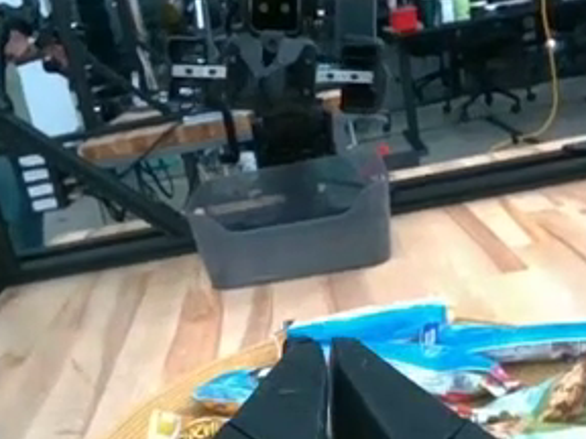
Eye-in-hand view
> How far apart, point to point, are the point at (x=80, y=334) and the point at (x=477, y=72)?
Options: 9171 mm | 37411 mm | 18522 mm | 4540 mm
4540 mm
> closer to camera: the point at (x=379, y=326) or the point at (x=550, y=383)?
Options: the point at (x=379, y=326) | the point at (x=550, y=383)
the point at (x=550, y=383)
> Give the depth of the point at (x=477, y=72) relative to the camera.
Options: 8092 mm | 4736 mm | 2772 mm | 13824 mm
4736 mm
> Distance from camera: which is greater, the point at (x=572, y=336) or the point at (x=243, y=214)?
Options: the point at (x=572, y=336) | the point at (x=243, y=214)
the point at (x=243, y=214)
